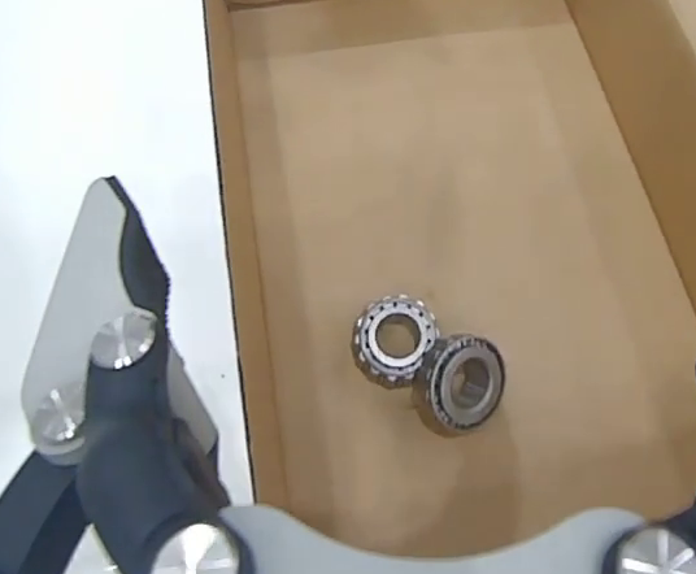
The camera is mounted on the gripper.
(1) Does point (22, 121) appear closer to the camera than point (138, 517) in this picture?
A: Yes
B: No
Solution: B: No
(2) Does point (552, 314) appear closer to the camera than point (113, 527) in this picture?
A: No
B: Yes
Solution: A: No
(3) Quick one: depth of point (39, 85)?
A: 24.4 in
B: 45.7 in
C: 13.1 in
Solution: C: 13.1 in
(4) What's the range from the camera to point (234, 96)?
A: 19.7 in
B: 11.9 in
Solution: B: 11.9 in
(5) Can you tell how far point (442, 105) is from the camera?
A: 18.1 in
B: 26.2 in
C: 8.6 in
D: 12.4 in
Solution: D: 12.4 in
